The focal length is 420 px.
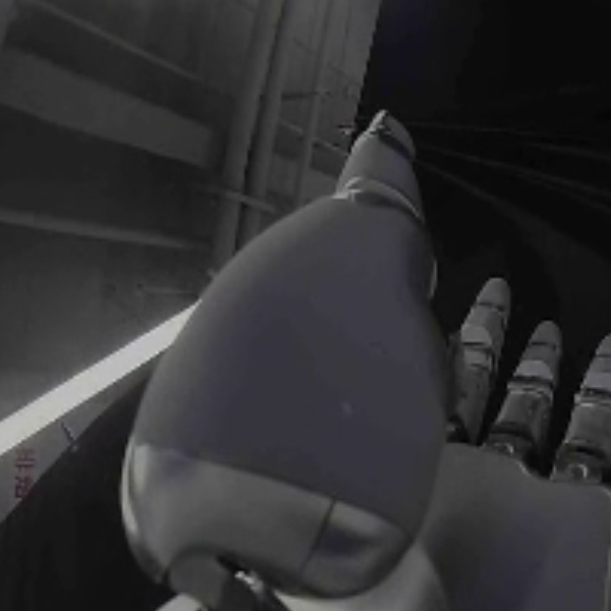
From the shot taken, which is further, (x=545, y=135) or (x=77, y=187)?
(x=77, y=187)

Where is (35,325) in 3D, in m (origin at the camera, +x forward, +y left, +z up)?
(2.148, 1.512, -0.148)

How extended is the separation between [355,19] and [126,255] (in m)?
1.998

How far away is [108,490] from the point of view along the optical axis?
872mm

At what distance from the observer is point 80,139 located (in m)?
1.956

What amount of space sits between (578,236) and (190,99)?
205.1 cm

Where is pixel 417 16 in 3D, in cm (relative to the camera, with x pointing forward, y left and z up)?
(129.3, -37.7, 82.1)

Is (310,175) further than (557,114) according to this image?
Yes

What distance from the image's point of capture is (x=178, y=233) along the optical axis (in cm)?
248.1

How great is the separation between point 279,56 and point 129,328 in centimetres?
156.0

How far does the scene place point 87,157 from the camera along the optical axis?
6.600ft

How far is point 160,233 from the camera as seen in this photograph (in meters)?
2.421

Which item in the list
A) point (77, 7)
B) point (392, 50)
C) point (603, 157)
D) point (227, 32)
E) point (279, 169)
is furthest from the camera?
point (279, 169)

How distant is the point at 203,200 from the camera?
249.8 cm

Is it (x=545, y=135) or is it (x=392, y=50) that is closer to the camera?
(x=545, y=135)

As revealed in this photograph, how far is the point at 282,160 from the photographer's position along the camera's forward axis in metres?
2.710

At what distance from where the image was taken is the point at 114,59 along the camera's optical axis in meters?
1.868

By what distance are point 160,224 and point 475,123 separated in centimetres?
188.8

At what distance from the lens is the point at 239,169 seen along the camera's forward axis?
2.122 m

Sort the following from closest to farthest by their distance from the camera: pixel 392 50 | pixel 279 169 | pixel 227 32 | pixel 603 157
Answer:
pixel 603 157
pixel 392 50
pixel 227 32
pixel 279 169

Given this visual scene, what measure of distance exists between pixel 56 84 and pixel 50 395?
1115 mm

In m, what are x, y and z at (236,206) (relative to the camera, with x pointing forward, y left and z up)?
(2.165, 0.365, 0.403)

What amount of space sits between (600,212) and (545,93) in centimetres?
35.1
